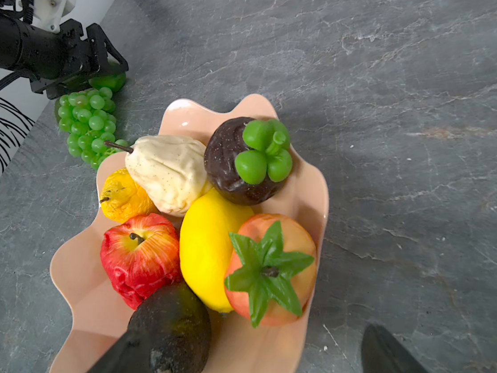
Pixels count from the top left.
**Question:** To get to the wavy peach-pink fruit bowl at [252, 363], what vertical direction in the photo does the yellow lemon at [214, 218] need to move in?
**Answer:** down

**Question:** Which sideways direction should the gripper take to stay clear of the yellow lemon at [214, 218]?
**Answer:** right

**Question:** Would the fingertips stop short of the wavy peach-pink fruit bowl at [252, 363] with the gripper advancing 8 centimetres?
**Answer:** no

